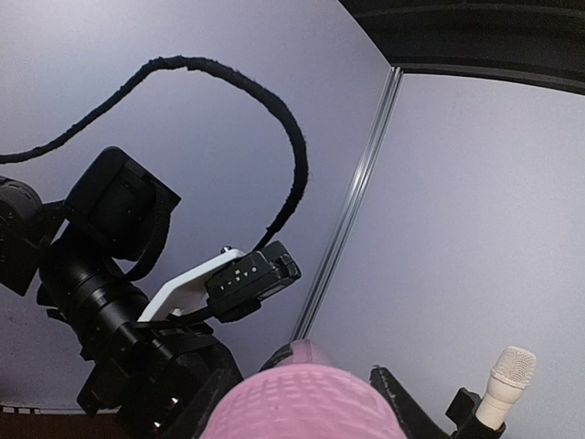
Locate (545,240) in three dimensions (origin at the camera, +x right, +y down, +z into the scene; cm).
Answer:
(49.5, 4.5, 48.0)

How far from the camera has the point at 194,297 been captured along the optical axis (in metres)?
0.178

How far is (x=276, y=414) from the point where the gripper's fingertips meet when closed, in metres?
0.039

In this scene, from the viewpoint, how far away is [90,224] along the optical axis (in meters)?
0.171

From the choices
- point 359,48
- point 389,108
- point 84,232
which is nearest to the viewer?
point 84,232

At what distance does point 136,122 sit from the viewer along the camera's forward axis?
407 mm

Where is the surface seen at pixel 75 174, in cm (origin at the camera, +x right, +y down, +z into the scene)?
(-31.7, -6.2, 36.3)

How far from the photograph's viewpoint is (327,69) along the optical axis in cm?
63.2

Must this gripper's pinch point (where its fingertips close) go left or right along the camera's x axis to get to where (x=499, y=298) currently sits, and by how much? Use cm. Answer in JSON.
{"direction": "right", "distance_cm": 40.8}

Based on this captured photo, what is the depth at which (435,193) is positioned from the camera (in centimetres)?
66.5

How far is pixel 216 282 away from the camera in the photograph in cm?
16.4

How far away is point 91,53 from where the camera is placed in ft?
1.075

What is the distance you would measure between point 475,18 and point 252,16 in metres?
2.607

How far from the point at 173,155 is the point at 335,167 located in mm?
397

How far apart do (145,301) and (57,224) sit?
79mm

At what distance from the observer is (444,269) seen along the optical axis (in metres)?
0.615

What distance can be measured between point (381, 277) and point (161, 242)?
60.2cm

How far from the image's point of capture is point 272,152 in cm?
59.5

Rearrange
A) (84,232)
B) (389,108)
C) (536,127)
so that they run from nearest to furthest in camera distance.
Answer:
1. (84,232)
2. (536,127)
3. (389,108)

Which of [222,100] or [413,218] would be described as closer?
[222,100]

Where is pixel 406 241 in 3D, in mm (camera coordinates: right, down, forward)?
(253, 56, 689)

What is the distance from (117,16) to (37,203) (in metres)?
0.329

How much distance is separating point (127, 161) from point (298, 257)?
575mm

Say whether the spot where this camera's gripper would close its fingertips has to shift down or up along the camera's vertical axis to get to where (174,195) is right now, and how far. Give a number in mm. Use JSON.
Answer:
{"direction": "up", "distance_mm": 70}

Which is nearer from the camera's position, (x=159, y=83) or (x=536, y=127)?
(x=159, y=83)

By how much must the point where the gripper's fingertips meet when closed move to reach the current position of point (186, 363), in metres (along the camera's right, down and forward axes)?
(-0.057, 0.019, 0.045)

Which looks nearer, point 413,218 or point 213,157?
point 213,157
